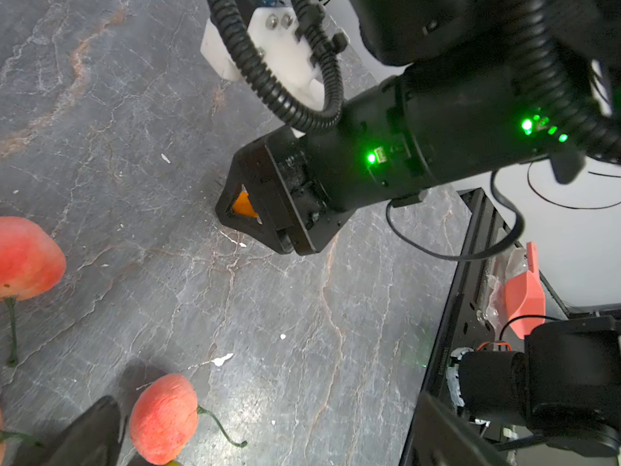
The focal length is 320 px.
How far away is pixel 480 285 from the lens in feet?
1.527

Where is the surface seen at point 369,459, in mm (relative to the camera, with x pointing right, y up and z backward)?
(48, -179, -280)

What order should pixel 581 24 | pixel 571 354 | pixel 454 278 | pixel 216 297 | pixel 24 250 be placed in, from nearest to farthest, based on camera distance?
pixel 581 24 < pixel 24 250 < pixel 216 297 < pixel 571 354 < pixel 454 278

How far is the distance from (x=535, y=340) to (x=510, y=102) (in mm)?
264

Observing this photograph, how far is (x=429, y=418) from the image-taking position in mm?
90

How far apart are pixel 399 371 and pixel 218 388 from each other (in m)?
0.191

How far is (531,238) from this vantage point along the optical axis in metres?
0.580

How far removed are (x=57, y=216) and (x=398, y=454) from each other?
332 mm

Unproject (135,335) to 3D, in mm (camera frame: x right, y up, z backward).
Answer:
(-114, -62, -193)

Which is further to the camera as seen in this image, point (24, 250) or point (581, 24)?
point (24, 250)

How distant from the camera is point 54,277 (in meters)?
0.153

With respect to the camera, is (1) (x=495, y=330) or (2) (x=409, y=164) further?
(1) (x=495, y=330)

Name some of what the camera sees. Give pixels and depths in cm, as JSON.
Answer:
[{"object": "peach", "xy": [165, 417], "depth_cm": 15.9}]

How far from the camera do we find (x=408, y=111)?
0.143 meters

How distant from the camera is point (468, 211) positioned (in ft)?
1.719

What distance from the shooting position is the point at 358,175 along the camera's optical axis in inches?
6.53

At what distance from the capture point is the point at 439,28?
4.34 inches

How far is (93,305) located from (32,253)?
0.176 feet
